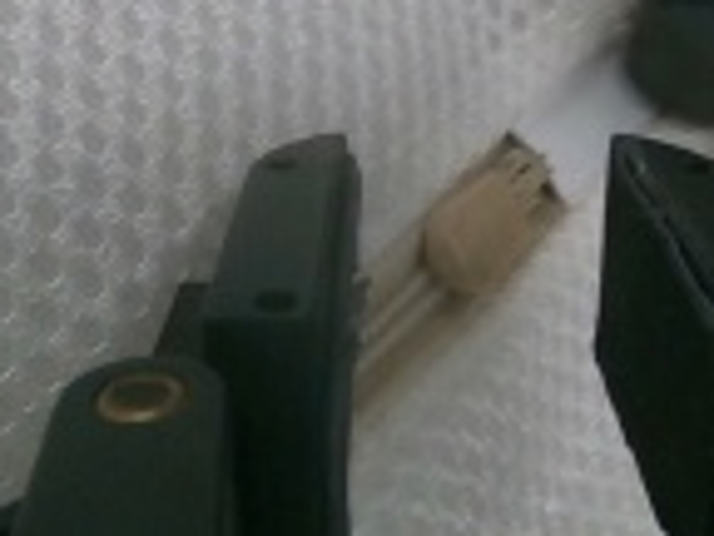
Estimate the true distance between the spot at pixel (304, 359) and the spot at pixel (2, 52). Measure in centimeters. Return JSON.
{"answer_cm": 5.0}
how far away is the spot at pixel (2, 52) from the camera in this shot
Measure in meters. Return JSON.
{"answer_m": 0.102}
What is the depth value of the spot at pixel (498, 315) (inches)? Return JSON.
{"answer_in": 5.3}
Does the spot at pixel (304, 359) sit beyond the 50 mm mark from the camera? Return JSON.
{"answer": true}
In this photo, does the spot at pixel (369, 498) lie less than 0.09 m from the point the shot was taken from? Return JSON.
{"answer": false}
